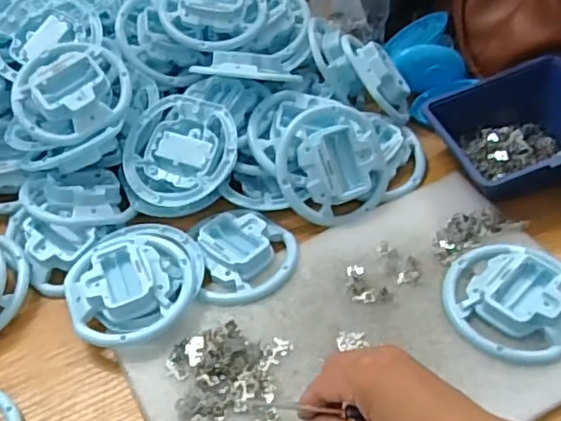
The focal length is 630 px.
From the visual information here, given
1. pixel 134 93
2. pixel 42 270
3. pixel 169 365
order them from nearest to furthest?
pixel 169 365, pixel 42 270, pixel 134 93

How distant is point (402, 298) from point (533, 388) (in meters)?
0.108

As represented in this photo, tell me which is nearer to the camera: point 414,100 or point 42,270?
point 42,270

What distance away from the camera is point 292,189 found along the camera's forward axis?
53.6 cm

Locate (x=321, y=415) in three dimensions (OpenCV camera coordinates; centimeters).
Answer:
(2.6, 12.8, 39.3)

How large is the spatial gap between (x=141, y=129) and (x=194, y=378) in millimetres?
232

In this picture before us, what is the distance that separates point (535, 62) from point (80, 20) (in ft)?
1.410

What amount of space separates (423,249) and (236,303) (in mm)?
159

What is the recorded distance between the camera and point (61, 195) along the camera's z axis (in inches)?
21.23

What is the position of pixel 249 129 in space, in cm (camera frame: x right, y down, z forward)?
(-2.8, -7.2, 56.2)

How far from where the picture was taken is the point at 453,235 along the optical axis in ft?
1.717

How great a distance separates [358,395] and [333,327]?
126 millimetres

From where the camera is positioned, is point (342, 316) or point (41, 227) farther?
point (41, 227)

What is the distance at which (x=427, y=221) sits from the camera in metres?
0.539

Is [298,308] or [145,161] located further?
[145,161]

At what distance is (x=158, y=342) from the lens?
47.2 centimetres

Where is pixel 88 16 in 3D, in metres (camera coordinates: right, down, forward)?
(-0.181, -0.183, 0.585)

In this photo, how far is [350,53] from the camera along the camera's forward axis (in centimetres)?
59.8

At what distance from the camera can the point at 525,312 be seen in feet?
1.492

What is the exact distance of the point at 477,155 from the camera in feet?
1.955

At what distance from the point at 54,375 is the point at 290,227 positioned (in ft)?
0.738

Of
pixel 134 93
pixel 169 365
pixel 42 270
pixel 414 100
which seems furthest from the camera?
pixel 414 100

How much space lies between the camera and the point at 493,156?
1.935 ft
